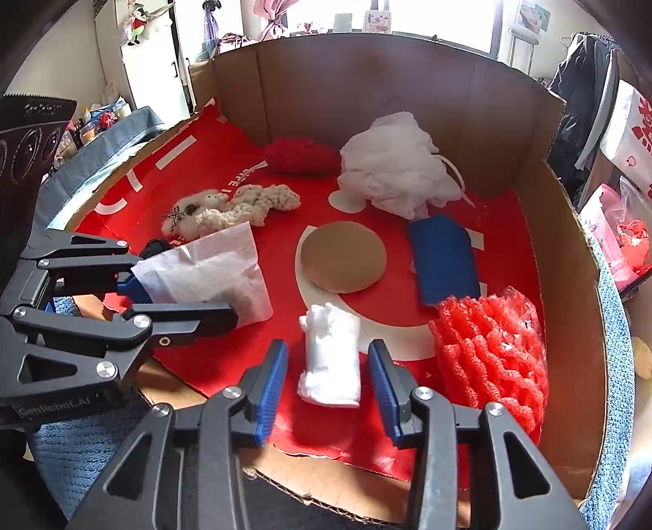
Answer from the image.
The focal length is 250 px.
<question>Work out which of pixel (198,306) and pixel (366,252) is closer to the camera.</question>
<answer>Pixel (198,306) is in front.</answer>
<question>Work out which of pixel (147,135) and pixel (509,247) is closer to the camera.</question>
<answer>Pixel (509,247) is in front.</answer>
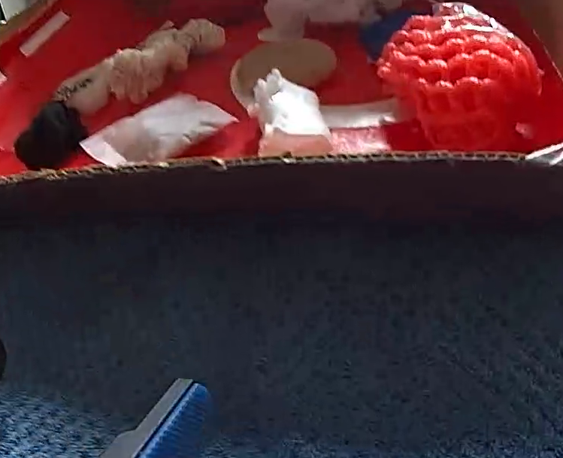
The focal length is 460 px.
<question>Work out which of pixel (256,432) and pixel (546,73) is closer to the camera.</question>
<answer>Pixel (256,432) is in front.</answer>
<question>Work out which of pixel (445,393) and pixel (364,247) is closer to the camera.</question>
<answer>Pixel (445,393) is in front.</answer>
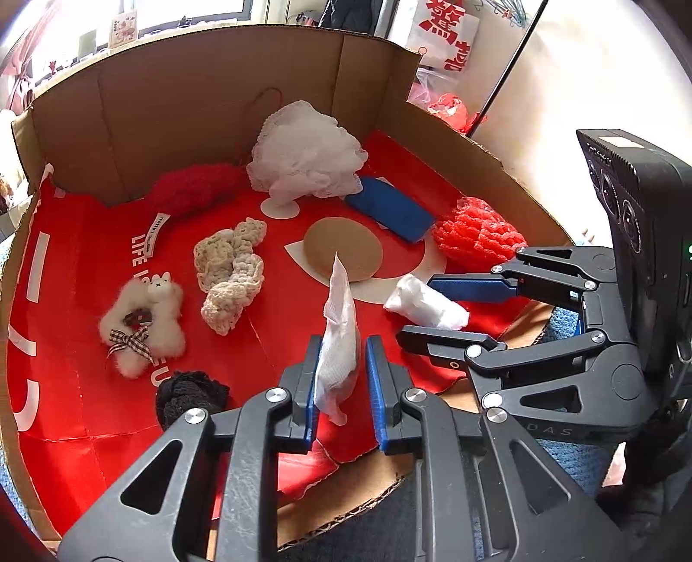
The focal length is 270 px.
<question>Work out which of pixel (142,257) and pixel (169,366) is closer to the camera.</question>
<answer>Pixel (169,366) is in front.</answer>
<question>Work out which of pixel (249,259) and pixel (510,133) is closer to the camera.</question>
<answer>Pixel (249,259) is in front.</answer>
